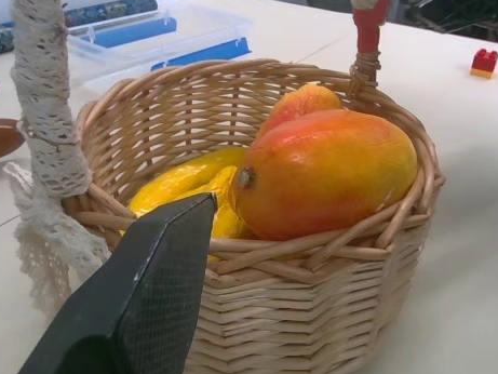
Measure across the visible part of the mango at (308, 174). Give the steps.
Physical size ≈ 8.3 cm
Opposite edges: (232, 190), (415, 153)
Size in the image = sqrt((415 - 232)^2 + (190 - 153)^2) = 187 px
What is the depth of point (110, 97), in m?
0.240
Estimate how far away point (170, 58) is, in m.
0.517
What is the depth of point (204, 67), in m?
0.288
